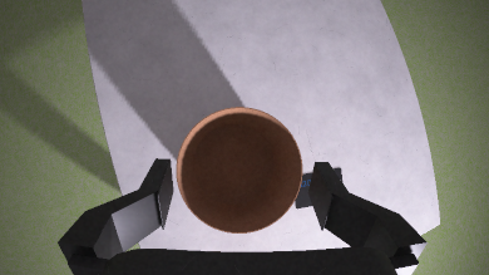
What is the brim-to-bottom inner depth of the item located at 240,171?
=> 13.7cm
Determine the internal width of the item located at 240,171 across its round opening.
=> 12.9cm
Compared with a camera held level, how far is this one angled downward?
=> 84 deg
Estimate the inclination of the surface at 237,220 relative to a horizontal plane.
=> 89 deg
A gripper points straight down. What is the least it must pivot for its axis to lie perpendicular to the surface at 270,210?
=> 89 deg
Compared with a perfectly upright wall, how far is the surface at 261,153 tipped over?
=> 90 deg
